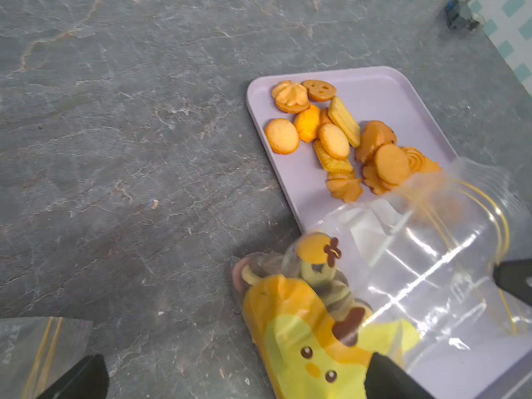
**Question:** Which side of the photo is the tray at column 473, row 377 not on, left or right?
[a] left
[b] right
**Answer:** [a] left

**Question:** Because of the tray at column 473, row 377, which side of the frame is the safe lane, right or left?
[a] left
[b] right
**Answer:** [a] left

